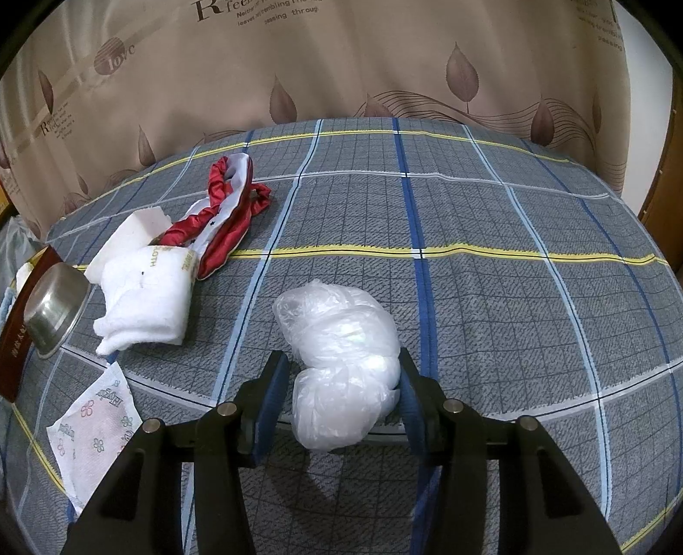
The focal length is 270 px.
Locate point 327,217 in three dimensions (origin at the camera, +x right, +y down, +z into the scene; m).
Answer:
(-0.011, -0.046, 0.203)

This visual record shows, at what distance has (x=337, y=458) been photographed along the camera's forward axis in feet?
0.303

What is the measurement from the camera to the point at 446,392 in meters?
0.108

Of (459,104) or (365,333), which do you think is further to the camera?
(459,104)

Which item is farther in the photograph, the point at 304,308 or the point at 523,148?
the point at 523,148

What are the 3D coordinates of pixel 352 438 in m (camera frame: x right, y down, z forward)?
(0.004, 0.052, 0.075)

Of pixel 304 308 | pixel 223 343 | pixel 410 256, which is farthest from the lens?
pixel 410 256

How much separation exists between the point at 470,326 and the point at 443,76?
0.354 metres

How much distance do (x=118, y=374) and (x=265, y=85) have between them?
15.32 inches

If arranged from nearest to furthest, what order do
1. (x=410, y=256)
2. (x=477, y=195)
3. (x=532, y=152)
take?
(x=410, y=256)
(x=477, y=195)
(x=532, y=152)

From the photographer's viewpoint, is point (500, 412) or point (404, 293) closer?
point (500, 412)

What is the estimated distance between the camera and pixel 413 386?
83 millimetres

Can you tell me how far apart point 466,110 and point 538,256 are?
285mm

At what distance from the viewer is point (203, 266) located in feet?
0.552

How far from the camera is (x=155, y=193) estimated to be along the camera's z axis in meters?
0.308

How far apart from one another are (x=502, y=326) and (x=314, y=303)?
102 mm

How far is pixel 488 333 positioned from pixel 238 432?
124 millimetres

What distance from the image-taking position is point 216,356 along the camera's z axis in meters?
0.133

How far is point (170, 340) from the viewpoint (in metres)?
0.118

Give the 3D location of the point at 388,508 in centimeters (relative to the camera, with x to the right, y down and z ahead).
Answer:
(1.9, 9.2, 7.5)

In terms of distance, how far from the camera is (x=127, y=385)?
117 mm

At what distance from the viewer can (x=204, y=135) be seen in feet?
1.178

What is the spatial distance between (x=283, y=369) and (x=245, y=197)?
0.139m
